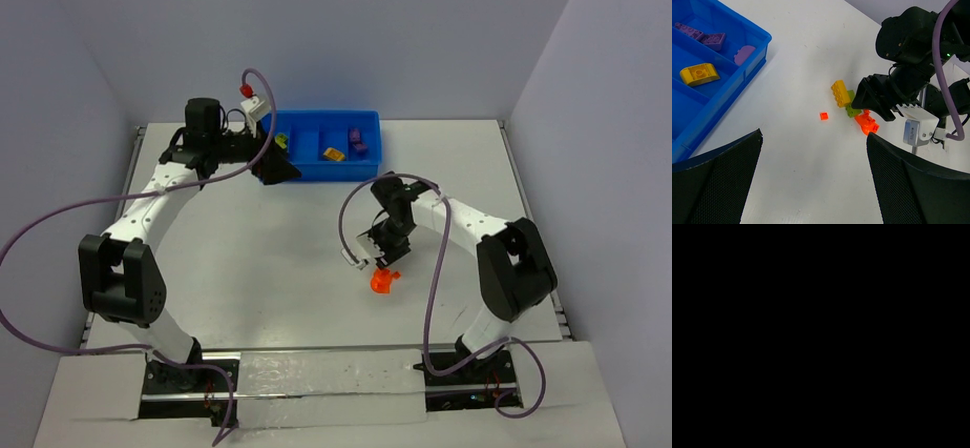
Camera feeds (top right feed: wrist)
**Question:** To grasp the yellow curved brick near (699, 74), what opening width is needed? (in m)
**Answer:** approx. 0.039 m

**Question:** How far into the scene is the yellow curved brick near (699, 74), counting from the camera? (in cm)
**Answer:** approx. 35.9 cm

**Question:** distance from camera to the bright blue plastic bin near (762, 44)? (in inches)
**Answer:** approx. 14.1 in

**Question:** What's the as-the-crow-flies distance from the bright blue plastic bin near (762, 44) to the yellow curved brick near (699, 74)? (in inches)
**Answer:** approx. 5.5 in

